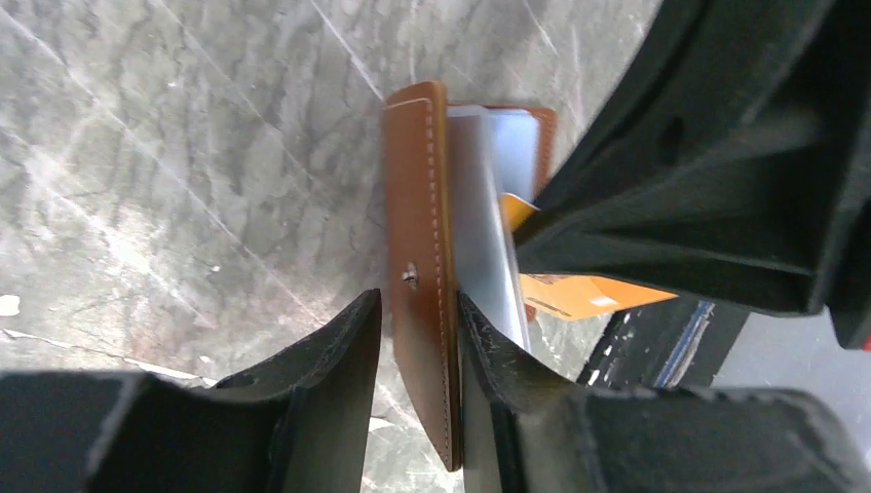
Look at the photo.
[request] my fingertips and the brown leather card holder at column 415, row 112: how far apart?
Options: 6.1 centimeters | 3.1 centimeters
[reply] 6.1 centimeters
